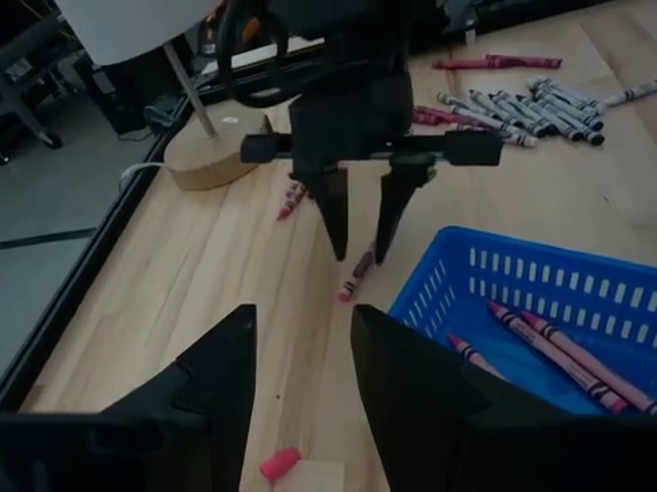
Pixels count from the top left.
Q: In a left-to-right scan of the image, is the pink crayon near 635,397 met after or before the midpoint?
A: after
Q: Which gripper side, right or left, should face away from the pink crayon near 635,397 for a sideways push, as the camera sees it?
A: left
Q: If this image were displayed normally, would the part of the blue tray near 627,306 show up on the right or left half?
A: right
